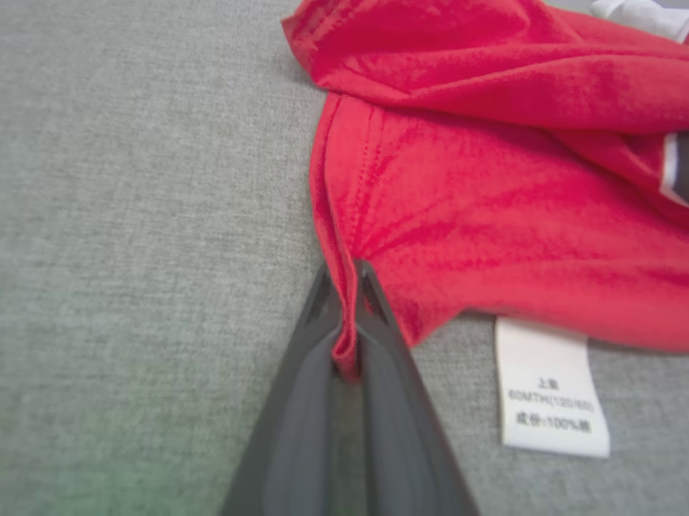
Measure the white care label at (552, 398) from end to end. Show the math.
Actual size ≈ 3.1 cm
Opposite edges: (547, 326), (557, 452)
Apparent size = sqrt((557 - 547)^2 + (452 - 326)^2) = 126 px
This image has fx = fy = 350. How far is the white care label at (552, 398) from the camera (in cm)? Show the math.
Depth = focal length * actual size / apparent size = 350 * 3.1 / 126 = 8.6 cm
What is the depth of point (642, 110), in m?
0.105
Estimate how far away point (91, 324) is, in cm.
8.3
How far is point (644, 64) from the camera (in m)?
0.103
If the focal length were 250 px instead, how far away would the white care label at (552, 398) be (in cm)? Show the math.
Depth = focal length * actual size / apparent size = 250 * 3.1 / 126 = 6.2 cm
